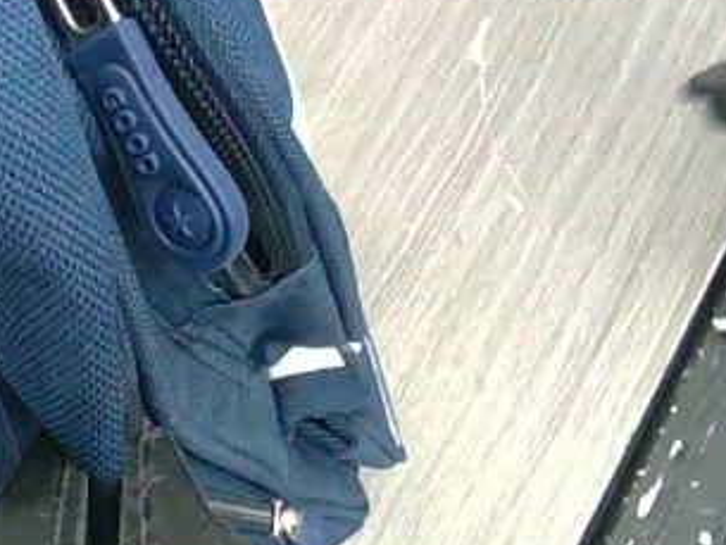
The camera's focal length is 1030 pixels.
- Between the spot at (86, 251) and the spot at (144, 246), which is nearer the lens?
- The spot at (86, 251) is in front.
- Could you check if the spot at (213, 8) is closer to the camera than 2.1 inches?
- Nope.
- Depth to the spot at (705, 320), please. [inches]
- 21 inches, roughly.
